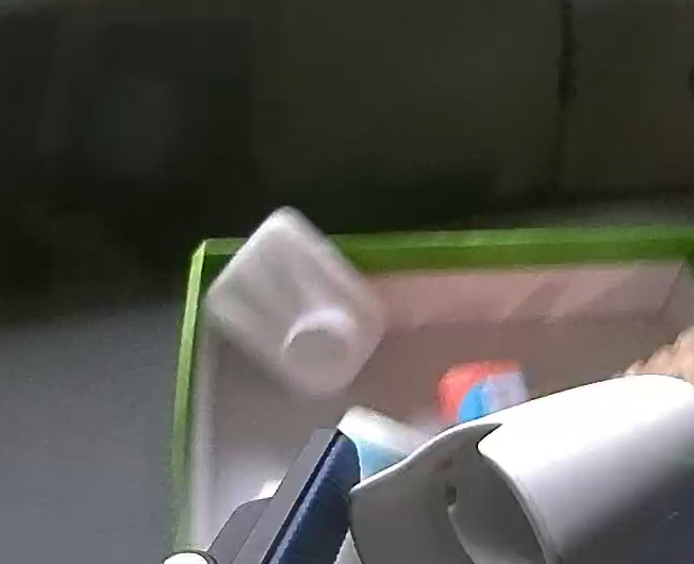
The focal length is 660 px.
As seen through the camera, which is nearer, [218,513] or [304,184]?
[218,513]

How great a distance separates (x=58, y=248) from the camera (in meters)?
0.438

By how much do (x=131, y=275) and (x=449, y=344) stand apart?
0.704ft

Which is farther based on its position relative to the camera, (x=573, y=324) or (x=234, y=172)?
(x=234, y=172)

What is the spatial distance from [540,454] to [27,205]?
1.400ft

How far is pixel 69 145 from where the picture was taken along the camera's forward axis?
41.2cm

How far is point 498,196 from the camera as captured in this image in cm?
51.3

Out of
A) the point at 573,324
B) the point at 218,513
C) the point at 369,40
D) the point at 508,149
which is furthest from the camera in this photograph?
the point at 508,149

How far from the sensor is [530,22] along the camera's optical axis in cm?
45.5

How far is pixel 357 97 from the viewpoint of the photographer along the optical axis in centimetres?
44.9

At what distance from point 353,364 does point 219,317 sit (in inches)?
2.76

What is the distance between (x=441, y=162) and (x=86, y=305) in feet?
0.908

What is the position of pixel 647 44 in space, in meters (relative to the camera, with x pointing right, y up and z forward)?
(0.232, 0.193, 0.458)

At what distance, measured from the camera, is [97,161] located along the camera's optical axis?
42.2cm

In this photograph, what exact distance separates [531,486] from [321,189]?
0.406 metres

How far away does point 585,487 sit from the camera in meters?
0.083

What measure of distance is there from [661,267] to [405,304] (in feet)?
0.504

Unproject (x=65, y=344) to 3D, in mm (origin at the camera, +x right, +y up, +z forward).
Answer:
(-175, -37, 374)

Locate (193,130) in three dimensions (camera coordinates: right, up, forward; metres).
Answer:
(-0.109, 0.100, 0.432)

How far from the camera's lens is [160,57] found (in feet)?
1.331

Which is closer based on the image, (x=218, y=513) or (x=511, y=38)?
(x=218, y=513)

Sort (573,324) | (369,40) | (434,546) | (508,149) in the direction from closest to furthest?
(434,546) → (573,324) → (369,40) → (508,149)

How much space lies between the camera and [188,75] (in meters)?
0.415
